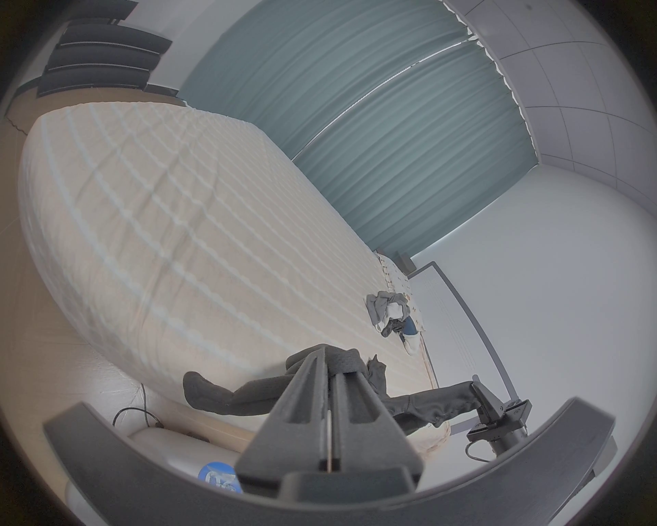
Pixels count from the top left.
- Next: depth of the spot at [254, 123] minus depth of the spot at [177, 360]. (in meters)
- 1.20 meters.
- Pick the nearer of the spot at [265, 202] and the spot at [395, 157].
- The spot at [265, 202] is closer.
- From the spot at [270, 264], how far is the spot at [265, 202] (meters)?
- Close to 0.27 meters.
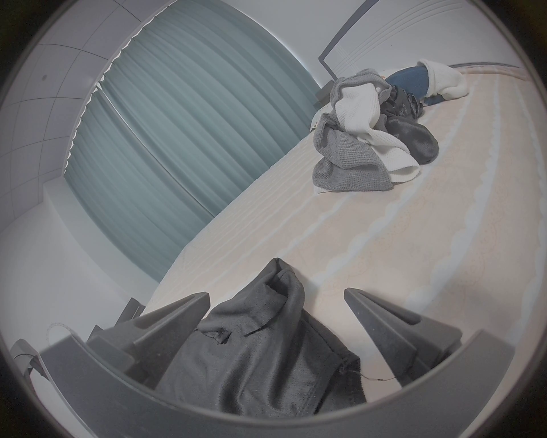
- Next: depth of the spot at [183, 95] minus depth of the spot at [226, 279]. (in meters)
- 0.74 meters.
- Pick the nearer of the spot at [286, 103] and the spot at [279, 267].
- The spot at [279, 267] is closer.
- From the spot at [286, 103], how far is the spot at [279, 267] (meters)?
- Close to 1.52 meters.
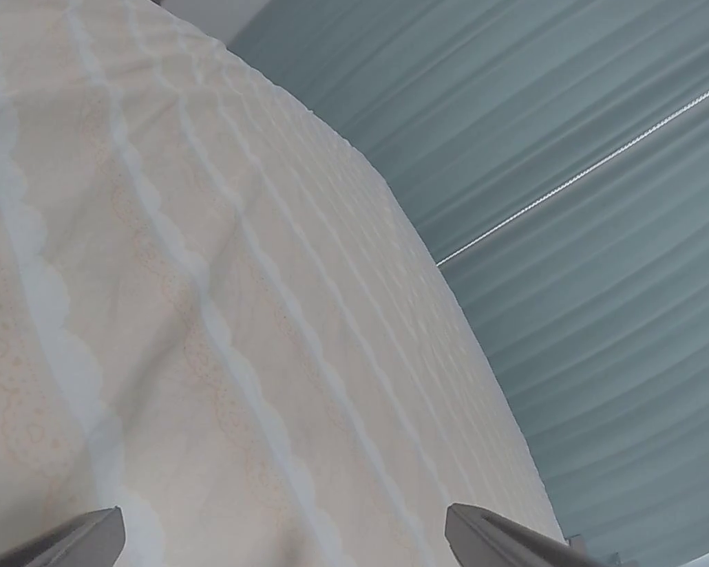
- Pick the nearer of the spot at [534, 432] and the spot at [309, 359].
- The spot at [309, 359] is closer.
- From the spot at [290, 76], how far is the spot at [45, 104] (meters)?
- Close to 1.82 meters.
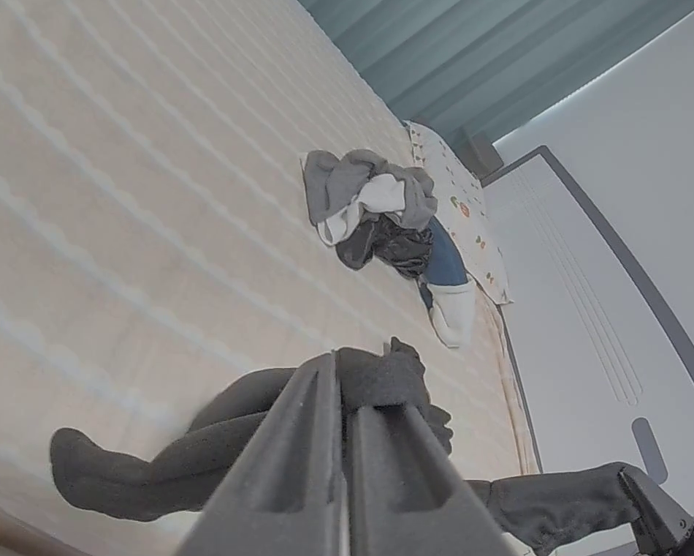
- Pick the nearer of the spot at [570, 121] and the spot at [479, 243].
- The spot at [479, 243] is closer.
- From the spot at [479, 243], how far is the spot at [613, 185] (meters)?
- Close to 0.56 meters.
